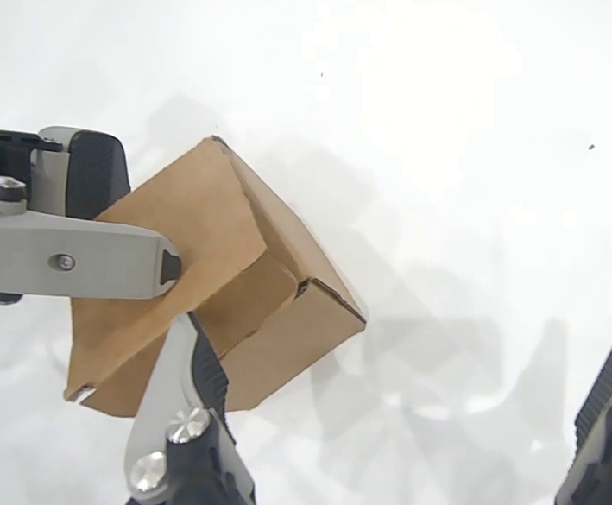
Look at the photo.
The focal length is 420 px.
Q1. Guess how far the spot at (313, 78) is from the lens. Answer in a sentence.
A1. The distance between the lens and the spot at (313, 78) is 28.6 centimeters.

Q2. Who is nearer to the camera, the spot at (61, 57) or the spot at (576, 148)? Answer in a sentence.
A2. Between the spot at (61, 57) and the spot at (576, 148), the one more in the foreground is the spot at (576, 148).

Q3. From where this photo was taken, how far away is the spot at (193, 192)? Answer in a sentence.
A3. From the lens, the spot at (193, 192) is about 16.6 centimeters away.

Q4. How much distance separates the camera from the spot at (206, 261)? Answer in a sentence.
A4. The camera sees the spot at (206, 261) at a depth of 14.9 centimeters.

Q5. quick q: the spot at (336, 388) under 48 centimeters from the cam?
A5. Yes.

